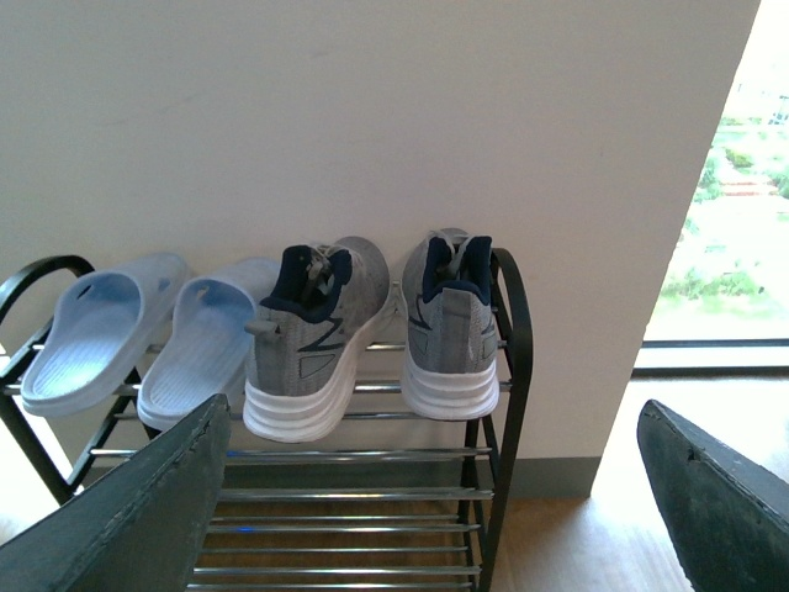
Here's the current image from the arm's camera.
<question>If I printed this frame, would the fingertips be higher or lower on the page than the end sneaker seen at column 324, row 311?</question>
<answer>Lower.</answer>
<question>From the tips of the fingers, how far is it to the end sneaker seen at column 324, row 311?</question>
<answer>Around 269 mm.</answer>
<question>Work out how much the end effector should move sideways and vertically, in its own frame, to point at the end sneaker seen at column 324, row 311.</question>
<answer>60 mm to the left, then 118 mm down.</answer>
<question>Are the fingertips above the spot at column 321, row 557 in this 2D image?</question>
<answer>Yes.</answer>
